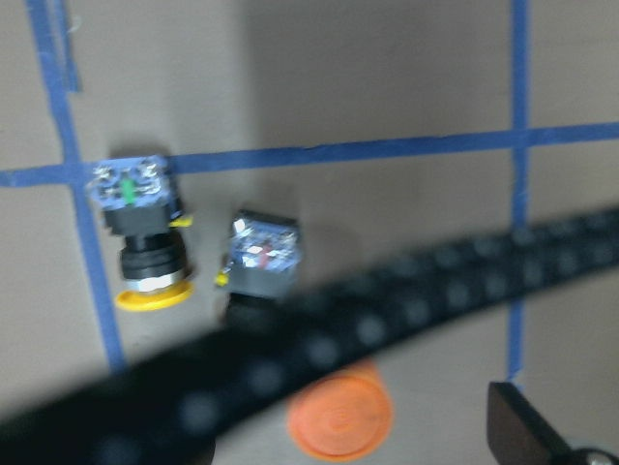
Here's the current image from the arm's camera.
depth of pixel x=458, y=325
Report lengths in centimetres. Just the number. Answer: 27.5
Looking at this photo, would you say pixel x=605, y=57 is nearer to the camera than pixel x=534, y=377? Answer: Yes.
Range to pixel x=447, y=369, in centimetres? Just the number. Answer: 28.2
Work out how far pixel x=556, y=309 is from the camera's viewpoint. Report lengths in centimetres. Just the number. Answer: 28.0
Tell me how far into the scene pixel x=43, y=46 sits, measured from the camera. Report lengths in centimetres. Just the number. Answer: 21.8
